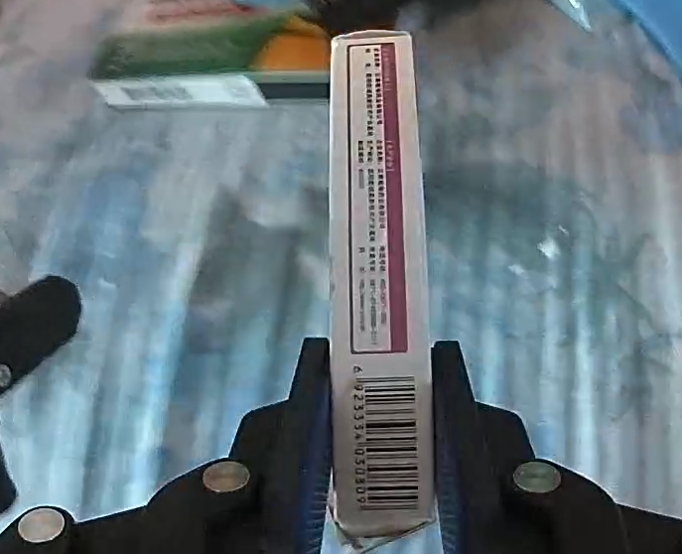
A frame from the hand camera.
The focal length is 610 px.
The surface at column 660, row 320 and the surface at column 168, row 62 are 7.8 inches apart.
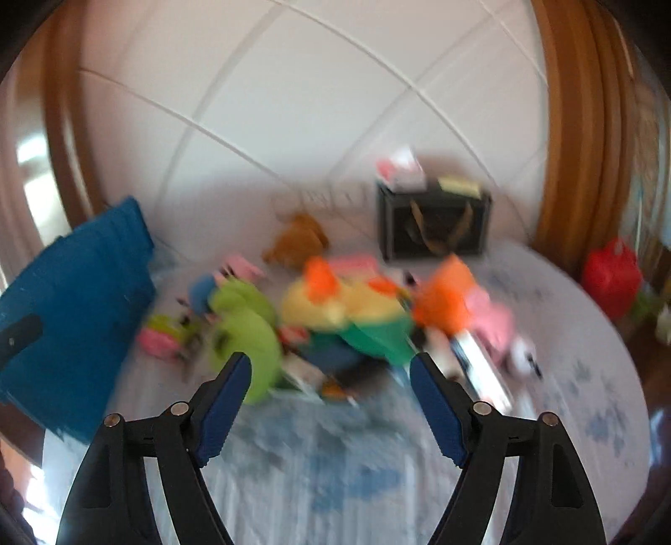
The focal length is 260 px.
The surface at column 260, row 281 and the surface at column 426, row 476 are 21.9 inches apart.
